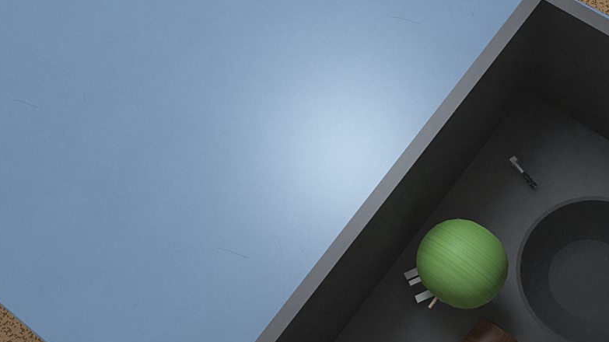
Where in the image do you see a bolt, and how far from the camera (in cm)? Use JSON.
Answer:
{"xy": [521, 171], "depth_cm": 74.7}

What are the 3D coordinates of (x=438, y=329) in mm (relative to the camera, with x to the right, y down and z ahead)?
(116, 137, 722)

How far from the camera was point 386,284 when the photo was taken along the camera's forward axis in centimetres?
74.3

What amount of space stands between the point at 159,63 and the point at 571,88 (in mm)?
407

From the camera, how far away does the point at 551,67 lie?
706 millimetres

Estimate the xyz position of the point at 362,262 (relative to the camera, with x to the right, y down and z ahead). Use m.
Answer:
(0.044, 0.071, 0.646)

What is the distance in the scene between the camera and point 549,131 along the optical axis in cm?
76.2

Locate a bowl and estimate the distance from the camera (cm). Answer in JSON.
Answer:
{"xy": [590, 273], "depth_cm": 63.1}

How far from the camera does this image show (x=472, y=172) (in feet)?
2.500

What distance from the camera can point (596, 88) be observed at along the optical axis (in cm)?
68.4

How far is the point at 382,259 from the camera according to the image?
0.698 m

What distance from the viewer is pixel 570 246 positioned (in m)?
0.638

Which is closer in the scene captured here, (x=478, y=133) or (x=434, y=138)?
(x=434, y=138)

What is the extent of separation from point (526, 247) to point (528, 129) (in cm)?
18.1

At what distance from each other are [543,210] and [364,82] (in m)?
0.208

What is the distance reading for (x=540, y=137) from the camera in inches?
29.97

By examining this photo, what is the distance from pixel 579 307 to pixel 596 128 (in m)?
0.192
